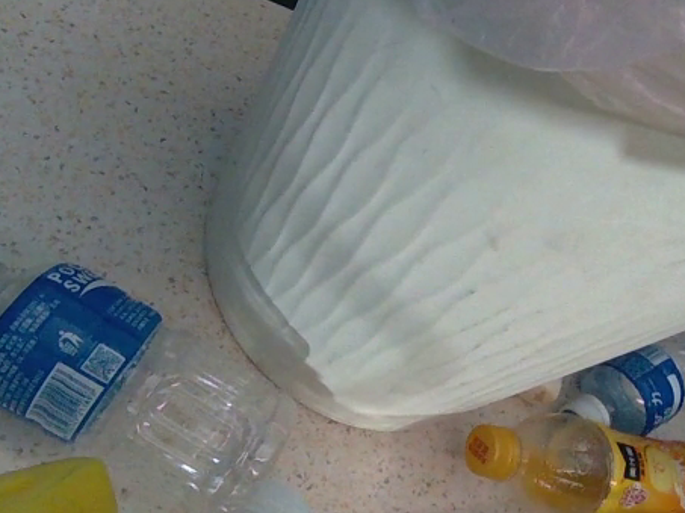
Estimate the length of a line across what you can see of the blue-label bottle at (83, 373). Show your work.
True span ≈ 6.2 cm
Edge pixels: (51, 435), (127, 294)
Span in pixels = √((127 - 51)² + (435 - 294)²) = 160 px
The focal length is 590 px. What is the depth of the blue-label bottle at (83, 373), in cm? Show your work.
Depth = focal length × true span / span in pixels = 590 × 6.2 / 160 = 22.9 cm
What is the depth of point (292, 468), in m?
0.31
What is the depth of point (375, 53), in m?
0.18
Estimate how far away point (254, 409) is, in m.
0.31
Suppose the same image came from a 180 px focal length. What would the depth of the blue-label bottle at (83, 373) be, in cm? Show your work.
Depth = focal length × true span / span in pixels = 180 × 6.2 / 160 = 7.0 cm
